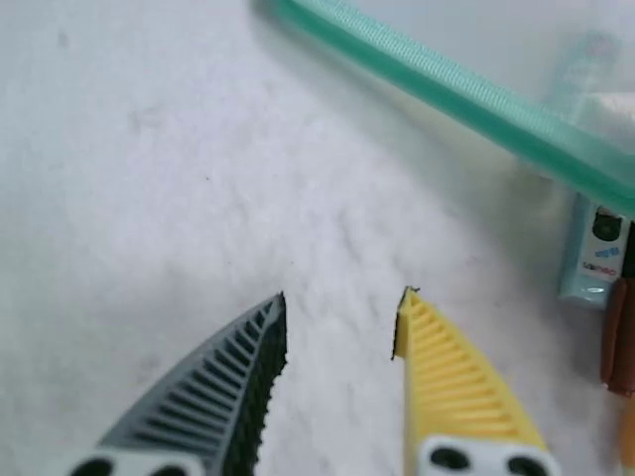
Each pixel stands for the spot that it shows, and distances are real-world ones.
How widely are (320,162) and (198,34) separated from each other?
0.09m

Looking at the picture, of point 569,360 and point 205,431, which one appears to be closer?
point 205,431

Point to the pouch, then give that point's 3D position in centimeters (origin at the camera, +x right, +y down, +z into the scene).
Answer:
(446, 83), at (5.0, -6.0, 17.6)

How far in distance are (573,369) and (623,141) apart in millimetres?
101

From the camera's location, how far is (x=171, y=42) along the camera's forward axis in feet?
0.71

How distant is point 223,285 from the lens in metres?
0.18

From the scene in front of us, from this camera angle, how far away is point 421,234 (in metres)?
0.19

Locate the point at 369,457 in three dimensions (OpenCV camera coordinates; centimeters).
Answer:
(1.9, 8.1, 16.6)

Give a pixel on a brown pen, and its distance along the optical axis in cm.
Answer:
(617,338), 15.5 cm

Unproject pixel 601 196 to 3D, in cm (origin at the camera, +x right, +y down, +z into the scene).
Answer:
(10.4, -1.5, 16.4)

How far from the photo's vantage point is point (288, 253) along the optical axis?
0.615 feet

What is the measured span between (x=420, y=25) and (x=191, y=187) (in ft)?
0.44

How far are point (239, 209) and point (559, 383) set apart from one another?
0.14 meters

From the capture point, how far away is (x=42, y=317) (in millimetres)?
185

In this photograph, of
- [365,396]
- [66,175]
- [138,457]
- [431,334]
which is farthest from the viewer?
[66,175]

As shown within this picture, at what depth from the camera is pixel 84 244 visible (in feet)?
0.63

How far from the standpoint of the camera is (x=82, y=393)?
0.18 meters

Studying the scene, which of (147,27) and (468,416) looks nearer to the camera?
(468,416)

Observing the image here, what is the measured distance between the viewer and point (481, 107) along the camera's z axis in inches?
6.69
